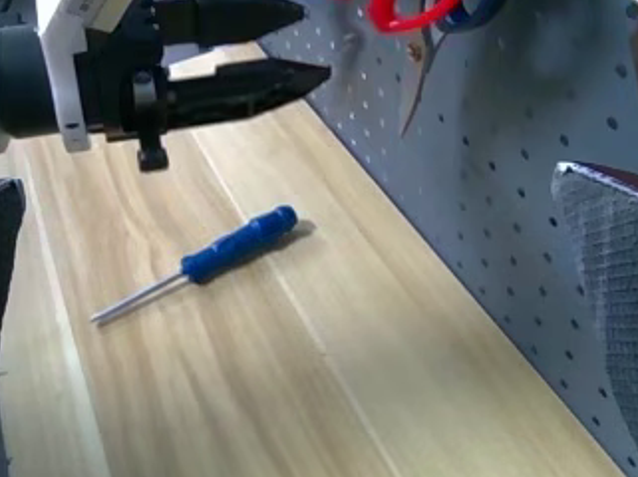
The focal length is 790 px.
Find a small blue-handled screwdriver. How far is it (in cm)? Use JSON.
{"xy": [263, 231], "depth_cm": 53.5}
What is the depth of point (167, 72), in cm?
34.9
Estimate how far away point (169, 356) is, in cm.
47.8
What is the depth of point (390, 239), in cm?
52.2
